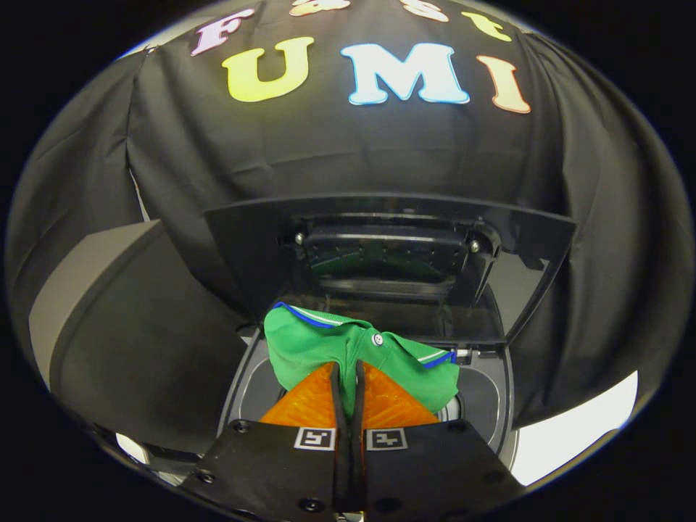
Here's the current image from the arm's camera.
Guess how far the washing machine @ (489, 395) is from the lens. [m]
0.206
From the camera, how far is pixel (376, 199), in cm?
17.4
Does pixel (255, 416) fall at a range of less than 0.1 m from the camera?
Nope.
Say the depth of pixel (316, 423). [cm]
7.2
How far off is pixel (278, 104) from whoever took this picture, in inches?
21.7
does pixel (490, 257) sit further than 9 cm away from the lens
Yep.
